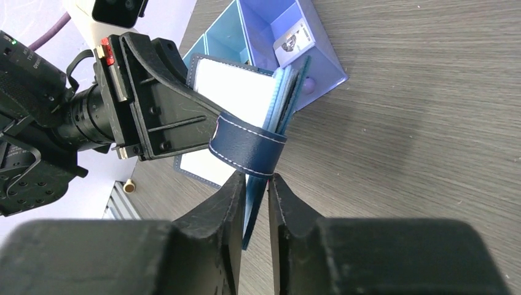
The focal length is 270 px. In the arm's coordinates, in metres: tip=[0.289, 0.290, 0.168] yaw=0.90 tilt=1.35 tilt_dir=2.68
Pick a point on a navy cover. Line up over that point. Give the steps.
Navy cover: pixel (253, 206)
Going straight down, the gripper lands at: (367, 210)
Offset right in the image: about 0.006 m (as if seen from straight overhead; perspective puts the point's pixel left of the landing spot)
Offset up in the image: about -0.017 m
Image right, in the arm's axes = (cos(yaw), sin(yaw)) = (cos(0.90), sin(0.90)) = (0.622, 0.783)
Image up, in the arm's axes = (-sin(yaw), cos(yaw)) = (-0.783, 0.622)
Move = offset right * image right + offset up * image up = 0.006 * (0.622, 0.783) + (-0.017) * (-0.783, 0.622) = (0.017, -0.006) m
Goal = tip + move = (0.289, 0.290) + (0.017, -0.006) = (0.306, 0.284) m
Distance to move = sqrt(0.017^2 + (-0.006)^2) = 0.018 m
Already lined up (within 0.02 m)? 0.018 < 0.02, so yes
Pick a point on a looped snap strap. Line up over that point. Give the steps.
Looped snap strap: pixel (249, 147)
Going straight down, the gripper lands at: (367, 210)
Offset right in the image: about 0.016 m (as if seen from straight overhead; perspective puts the point's pixel left of the landing spot)
Offset up in the image: about 0.007 m
Image right, in the arm's axes = (cos(yaw), sin(yaw)) = (cos(0.90), sin(0.90)) = (0.622, 0.783)
Image up, in the arm's axes = (-sin(yaw), cos(yaw)) = (-0.783, 0.622)
Move = offset right * image right + offset up * image up = 0.016 * (0.622, 0.783) + 0.007 * (-0.783, 0.622) = (0.004, 0.017) m
Goal = tip + move = (0.289, 0.290) + (0.004, 0.017) = (0.293, 0.307) m
Distance to move = sqrt(0.004^2 + 0.017^2) = 0.017 m
Already lined up (within 0.02 m)? 0.017 < 0.02, so yes
